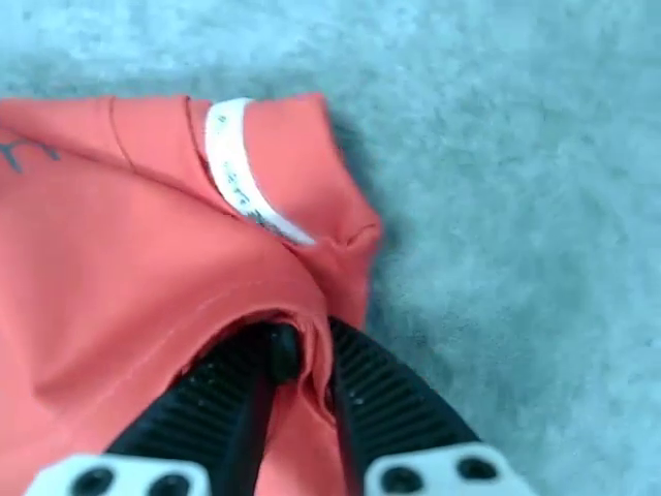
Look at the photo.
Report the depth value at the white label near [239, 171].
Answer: Approximately 11.5 cm.
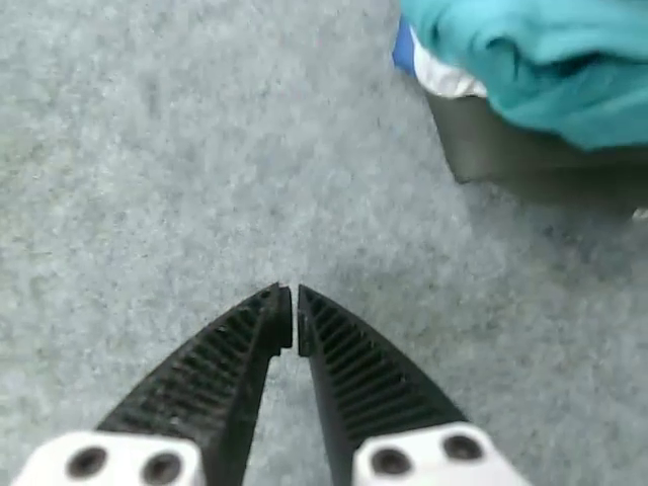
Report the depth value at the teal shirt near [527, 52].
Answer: Approximately 9.0 cm.
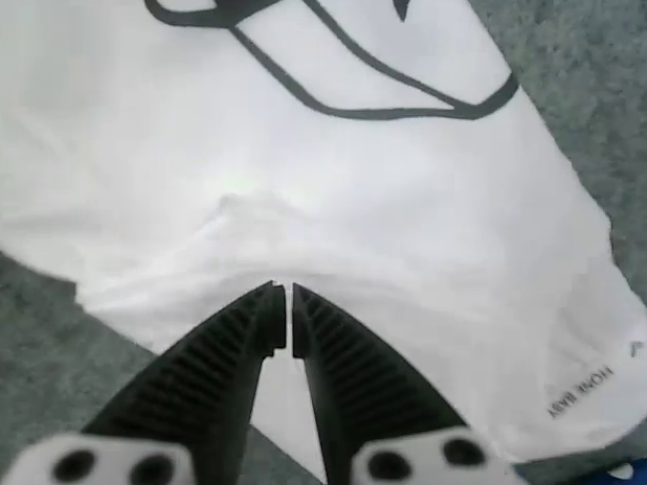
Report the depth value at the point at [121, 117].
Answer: Approximately 14.1 cm.
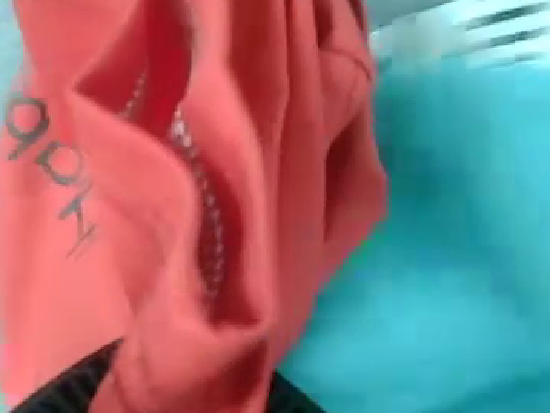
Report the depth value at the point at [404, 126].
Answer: Approximately 20.0 cm.
